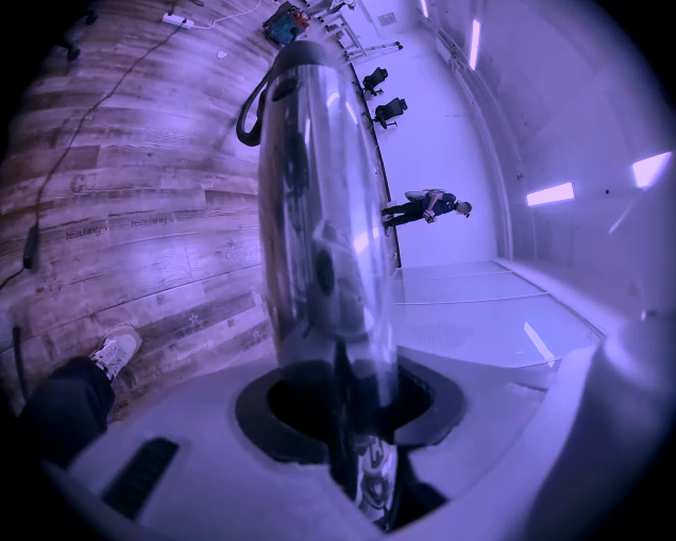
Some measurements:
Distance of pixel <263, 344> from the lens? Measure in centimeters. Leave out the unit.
77
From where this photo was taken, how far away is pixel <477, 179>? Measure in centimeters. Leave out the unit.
272
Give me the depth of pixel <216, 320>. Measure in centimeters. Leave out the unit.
59
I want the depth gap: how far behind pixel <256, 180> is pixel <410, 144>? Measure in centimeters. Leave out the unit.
243
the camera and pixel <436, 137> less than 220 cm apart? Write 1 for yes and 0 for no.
0
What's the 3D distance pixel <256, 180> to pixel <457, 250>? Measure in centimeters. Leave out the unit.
424
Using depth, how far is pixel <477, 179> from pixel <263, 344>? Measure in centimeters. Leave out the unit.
488
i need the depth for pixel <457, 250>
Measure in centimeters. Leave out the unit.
335
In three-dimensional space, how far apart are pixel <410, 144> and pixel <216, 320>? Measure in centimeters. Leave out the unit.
492
